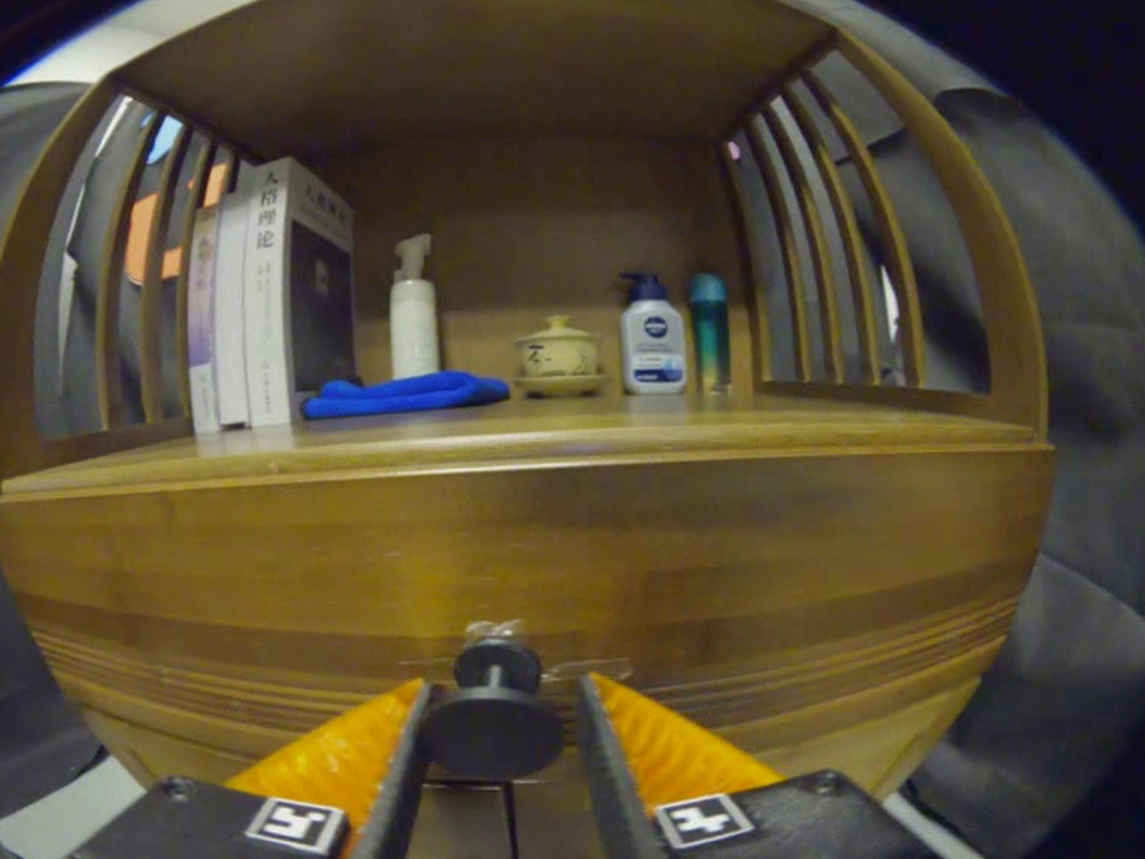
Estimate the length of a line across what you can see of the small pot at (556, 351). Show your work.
Actual size: about 7.0 cm
Opposite edges: (516, 348), (597, 343)
Size in the image = sqrt((597 - 516)^2 + (348 - 343)^2) = 81 px
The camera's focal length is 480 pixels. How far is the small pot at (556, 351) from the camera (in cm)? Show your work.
Distance from the camera = focal length * actual size / size in the image = 480 * 7.0 / 81 = 41.5 cm
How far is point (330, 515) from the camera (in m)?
0.130
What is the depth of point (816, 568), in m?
0.130
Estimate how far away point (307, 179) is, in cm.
31.0
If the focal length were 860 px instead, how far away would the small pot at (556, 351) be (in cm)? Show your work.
Distance from the camera = focal length * actual size / size in the image = 860 * 7.0 / 81 = 74.3 cm
